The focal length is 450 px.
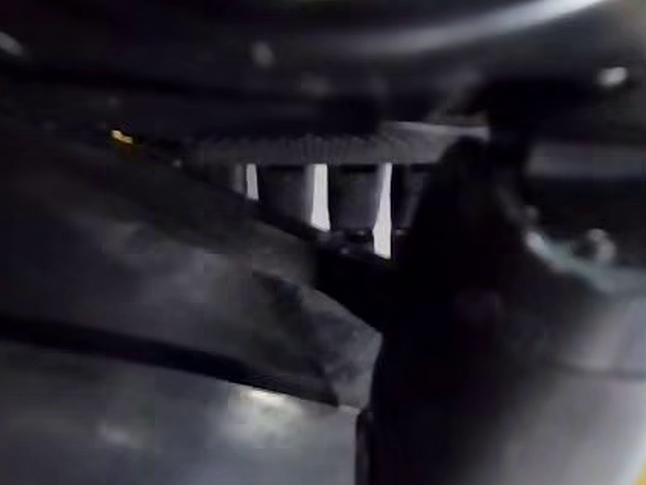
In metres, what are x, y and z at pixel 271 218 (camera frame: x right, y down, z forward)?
(-0.010, -0.005, 0.086)

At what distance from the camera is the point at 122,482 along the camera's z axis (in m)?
0.101

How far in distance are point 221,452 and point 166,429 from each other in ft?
0.049

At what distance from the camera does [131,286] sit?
0.295ft

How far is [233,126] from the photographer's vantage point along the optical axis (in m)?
0.062

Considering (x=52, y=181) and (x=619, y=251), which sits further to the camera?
(x=52, y=181)

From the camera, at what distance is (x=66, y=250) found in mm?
82

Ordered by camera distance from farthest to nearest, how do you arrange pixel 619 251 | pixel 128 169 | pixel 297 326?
pixel 297 326, pixel 128 169, pixel 619 251

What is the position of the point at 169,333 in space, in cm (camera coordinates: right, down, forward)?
(-3.4, 2.0, 9.8)

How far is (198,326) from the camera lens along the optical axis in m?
0.099

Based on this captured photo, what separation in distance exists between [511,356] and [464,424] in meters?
0.012

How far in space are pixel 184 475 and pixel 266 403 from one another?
26 mm

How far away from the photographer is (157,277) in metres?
0.092

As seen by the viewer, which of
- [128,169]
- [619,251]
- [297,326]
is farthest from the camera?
[297,326]

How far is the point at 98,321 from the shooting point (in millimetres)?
91

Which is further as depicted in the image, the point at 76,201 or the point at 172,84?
the point at 76,201

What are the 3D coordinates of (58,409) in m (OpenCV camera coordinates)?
(-0.056, 0.035, 0.093)

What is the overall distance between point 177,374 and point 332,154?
0.064m

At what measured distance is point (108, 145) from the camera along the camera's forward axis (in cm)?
7.4

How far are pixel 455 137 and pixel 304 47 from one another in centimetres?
2.5

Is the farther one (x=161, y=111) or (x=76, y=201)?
(x=76, y=201)

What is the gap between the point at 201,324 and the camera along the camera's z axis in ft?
0.326

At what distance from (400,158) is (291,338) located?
0.174ft
